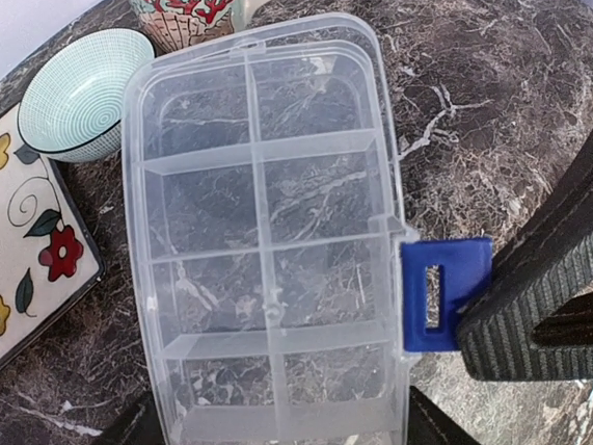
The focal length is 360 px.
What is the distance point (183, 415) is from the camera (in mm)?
77

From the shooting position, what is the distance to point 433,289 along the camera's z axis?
0.18m

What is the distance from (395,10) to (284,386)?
1.127 feet

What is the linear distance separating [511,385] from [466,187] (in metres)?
0.14

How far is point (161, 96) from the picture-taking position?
3.23 inches

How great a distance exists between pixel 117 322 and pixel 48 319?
48 mm

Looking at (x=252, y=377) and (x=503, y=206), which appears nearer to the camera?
(x=252, y=377)

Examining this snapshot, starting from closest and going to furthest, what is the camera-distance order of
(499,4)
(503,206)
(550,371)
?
(550,371) → (503,206) → (499,4)

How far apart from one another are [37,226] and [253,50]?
22.7 cm

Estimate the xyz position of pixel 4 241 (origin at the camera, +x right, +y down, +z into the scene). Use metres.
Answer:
(-0.224, 0.015, 0.209)

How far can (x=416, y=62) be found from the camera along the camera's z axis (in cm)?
27.3

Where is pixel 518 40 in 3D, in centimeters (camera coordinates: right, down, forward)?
(23.7, -18.9, 29.2)

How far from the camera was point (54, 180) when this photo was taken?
0.707 feet

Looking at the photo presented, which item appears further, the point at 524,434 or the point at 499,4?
the point at 499,4

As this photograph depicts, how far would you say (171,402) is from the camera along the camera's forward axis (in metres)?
0.08

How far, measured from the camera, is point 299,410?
0.246 feet

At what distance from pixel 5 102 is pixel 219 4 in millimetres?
264

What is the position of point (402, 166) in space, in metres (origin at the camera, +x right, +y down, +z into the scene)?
(0.074, -0.038, 0.239)

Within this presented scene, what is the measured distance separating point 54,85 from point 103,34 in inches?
2.18

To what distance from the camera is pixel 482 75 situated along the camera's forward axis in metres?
0.27

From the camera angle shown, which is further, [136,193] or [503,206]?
[503,206]

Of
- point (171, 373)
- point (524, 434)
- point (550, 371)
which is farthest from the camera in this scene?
point (524, 434)

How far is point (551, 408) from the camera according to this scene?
0.590ft
